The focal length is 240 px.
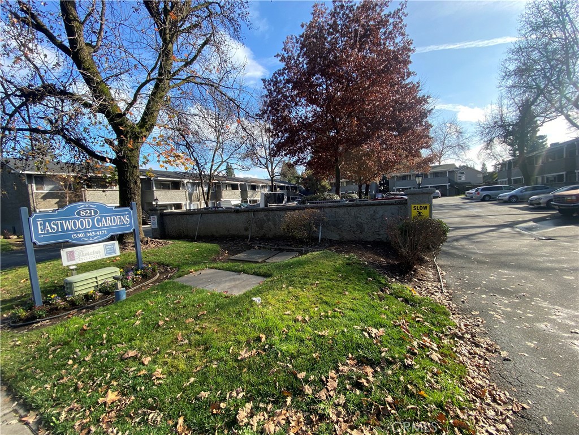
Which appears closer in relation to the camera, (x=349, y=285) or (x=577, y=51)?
(x=349, y=285)

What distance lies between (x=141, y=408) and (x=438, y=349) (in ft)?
10.6

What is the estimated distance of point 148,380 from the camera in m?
2.45

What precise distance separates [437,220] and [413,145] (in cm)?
1287

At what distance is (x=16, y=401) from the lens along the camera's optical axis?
7.89 feet

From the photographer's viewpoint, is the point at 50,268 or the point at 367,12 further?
the point at 367,12

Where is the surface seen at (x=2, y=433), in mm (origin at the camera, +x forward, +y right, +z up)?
(2035, -2462, -1846)

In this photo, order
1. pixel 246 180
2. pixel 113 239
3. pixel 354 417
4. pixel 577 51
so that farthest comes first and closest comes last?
pixel 246 180
pixel 577 51
pixel 113 239
pixel 354 417

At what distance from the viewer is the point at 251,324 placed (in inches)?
127

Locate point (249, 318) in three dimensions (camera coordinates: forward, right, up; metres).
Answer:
(3.39, -0.57, -1.43)

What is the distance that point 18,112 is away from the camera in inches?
263

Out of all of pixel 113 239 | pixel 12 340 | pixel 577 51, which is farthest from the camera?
pixel 577 51

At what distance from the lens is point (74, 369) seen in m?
2.70

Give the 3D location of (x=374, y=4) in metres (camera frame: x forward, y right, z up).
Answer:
(12.55, 4.47, 11.27)

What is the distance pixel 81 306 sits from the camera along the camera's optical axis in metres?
4.64

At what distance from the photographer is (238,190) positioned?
44.0 m

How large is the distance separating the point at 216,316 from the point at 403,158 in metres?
21.0

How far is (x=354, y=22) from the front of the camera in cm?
1252

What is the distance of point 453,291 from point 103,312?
6.50 m

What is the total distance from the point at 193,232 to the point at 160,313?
892 cm

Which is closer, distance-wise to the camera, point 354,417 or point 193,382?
point 354,417

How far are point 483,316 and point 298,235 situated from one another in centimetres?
575

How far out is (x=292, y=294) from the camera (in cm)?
415
